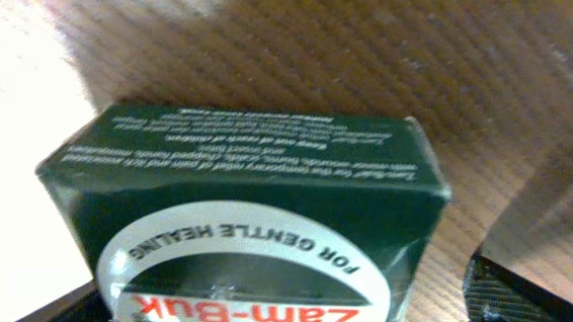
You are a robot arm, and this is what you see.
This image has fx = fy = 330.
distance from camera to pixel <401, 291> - 6 cm
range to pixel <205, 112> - 7 cm
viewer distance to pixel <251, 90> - 7 cm
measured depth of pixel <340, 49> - 6 cm
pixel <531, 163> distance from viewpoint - 7 cm
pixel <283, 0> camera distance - 6 cm
